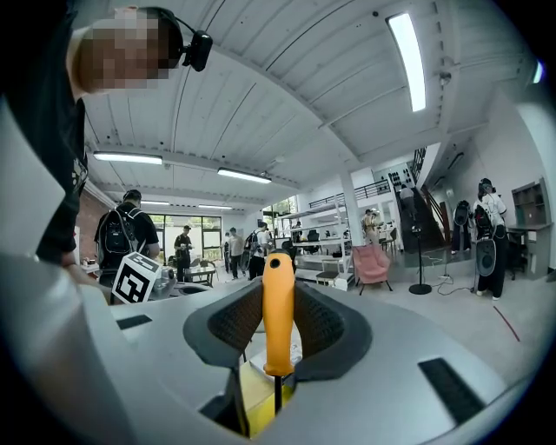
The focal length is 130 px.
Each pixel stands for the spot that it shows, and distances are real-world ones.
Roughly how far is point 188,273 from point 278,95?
329.7 centimetres

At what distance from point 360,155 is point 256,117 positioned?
2427mm

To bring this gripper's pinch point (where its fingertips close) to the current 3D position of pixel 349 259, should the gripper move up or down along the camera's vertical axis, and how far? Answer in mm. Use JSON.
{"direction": "down", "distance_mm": 882}

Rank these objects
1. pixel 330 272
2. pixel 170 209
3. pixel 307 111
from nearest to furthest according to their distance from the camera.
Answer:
pixel 307 111
pixel 330 272
pixel 170 209

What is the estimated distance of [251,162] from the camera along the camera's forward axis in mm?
2795

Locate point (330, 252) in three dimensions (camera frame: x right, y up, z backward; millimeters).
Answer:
(1935, -1312, -4758)

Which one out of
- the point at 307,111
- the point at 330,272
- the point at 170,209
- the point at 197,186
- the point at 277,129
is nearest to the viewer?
the point at 307,111

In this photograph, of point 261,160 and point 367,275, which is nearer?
point 367,275

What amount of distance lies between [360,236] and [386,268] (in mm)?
869

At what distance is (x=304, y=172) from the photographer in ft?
11.26

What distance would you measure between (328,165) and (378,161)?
1.18 meters

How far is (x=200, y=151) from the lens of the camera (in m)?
2.14

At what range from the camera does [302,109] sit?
4.363 feet

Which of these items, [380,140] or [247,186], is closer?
[380,140]

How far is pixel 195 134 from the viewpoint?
5.546 ft

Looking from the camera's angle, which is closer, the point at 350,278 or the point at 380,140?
the point at 380,140

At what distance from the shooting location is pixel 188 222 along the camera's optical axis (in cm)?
515.6

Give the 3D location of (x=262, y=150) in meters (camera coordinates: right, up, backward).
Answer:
(-0.331, 1.315, -2.407)

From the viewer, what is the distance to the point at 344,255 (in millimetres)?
2458

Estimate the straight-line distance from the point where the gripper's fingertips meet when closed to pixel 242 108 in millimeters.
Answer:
2053

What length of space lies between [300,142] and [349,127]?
914mm

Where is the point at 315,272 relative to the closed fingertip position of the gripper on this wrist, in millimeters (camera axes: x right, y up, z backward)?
(1008, -1459, -3337)

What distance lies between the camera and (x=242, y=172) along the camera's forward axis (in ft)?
8.15

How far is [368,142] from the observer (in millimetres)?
2175

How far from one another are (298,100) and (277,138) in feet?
3.09

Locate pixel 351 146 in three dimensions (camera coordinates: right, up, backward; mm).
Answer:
(1481, 1481, -2341)

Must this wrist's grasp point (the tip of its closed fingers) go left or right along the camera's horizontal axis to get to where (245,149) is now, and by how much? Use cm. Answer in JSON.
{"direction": "left", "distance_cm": 65.0}
